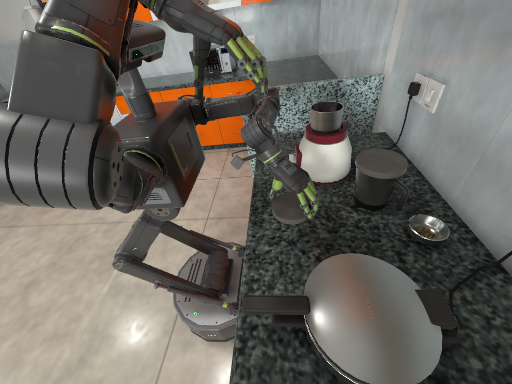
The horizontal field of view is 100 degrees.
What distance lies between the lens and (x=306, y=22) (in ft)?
7.925

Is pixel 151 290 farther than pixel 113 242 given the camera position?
No

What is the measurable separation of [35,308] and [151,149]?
1.849 metres

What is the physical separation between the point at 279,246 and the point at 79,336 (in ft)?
5.032

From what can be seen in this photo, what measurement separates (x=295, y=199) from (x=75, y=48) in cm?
52.9

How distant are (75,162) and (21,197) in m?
0.054

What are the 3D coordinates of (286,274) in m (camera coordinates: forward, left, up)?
(0.555, -0.078, -0.211)

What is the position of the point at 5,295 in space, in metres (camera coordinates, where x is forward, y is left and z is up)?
(1.618, 1.868, -0.772)

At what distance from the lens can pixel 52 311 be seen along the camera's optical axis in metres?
1.475

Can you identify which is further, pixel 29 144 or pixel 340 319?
pixel 340 319

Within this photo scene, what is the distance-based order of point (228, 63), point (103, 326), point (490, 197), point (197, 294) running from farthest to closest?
point (228, 63)
point (103, 326)
point (197, 294)
point (490, 197)

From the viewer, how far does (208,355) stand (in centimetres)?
117.1

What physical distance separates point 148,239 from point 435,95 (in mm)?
1103

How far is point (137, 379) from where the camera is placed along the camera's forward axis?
3.709 ft

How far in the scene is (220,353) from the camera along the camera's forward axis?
46.09 inches

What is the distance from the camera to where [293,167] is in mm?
549

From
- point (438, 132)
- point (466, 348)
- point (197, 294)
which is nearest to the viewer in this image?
point (466, 348)

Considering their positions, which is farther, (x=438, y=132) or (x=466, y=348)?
(x=438, y=132)

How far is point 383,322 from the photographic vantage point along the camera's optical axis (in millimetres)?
360

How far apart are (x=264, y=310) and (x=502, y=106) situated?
0.678 metres

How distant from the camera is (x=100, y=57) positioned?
19.7cm

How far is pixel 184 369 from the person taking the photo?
1.137 meters

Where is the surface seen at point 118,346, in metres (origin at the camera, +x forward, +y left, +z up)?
(1.260, 0.798, -0.897)
